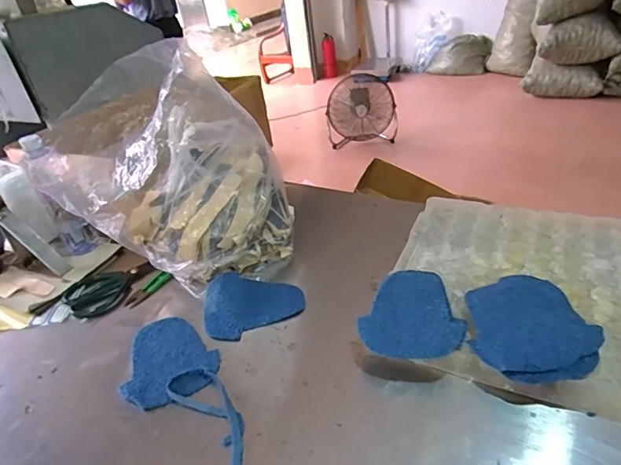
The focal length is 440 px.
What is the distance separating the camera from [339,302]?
0.70m

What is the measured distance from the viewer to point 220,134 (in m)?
0.71

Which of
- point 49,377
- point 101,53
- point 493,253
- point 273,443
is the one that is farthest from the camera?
point 101,53

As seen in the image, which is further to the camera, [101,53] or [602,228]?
[101,53]

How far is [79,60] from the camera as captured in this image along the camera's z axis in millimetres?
1078

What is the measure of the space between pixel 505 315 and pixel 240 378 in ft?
1.16

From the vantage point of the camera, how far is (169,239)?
735 mm

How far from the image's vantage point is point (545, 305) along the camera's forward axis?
0.58 metres

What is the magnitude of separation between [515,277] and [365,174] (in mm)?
1709

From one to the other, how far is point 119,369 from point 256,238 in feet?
0.94

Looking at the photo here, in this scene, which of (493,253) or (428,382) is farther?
(493,253)

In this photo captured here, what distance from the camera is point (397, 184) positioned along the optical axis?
2.34m

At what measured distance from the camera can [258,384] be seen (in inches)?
22.66

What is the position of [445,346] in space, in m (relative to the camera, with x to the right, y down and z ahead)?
(0.163, 0.137, 0.536)

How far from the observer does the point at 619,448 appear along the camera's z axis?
453 millimetres

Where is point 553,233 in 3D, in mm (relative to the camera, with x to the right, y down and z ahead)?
(405, 2, 739)

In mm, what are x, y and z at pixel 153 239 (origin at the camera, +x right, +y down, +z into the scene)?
(-259, 12, 734)

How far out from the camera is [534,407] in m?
0.50

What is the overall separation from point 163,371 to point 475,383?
40.6 centimetres

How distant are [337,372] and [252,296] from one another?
198 mm

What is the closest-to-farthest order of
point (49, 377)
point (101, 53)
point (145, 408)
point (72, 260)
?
point (145, 408) → point (49, 377) → point (72, 260) → point (101, 53)

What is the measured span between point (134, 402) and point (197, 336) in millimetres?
125

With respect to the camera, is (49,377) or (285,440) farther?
(49,377)
